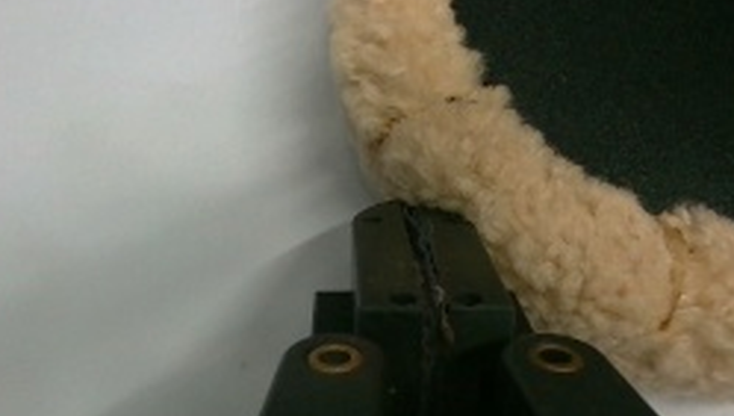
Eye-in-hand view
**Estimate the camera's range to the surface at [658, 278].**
approx. 10.1 centimetres

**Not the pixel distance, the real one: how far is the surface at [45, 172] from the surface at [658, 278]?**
approx. 10.8 centimetres

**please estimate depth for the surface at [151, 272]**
approx. 11.1 centimetres

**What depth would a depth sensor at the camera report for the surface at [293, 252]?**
approx. 11.5 centimetres

